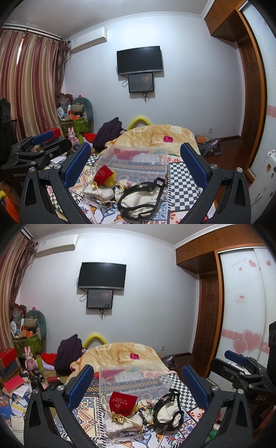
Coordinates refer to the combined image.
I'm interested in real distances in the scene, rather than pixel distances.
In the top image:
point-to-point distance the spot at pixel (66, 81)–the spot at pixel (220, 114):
10.7 feet.
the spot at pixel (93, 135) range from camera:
4.2 feet.
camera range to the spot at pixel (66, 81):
6.5 feet.
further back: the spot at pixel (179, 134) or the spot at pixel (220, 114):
The spot at pixel (220, 114).
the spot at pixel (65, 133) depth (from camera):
5.4 feet.
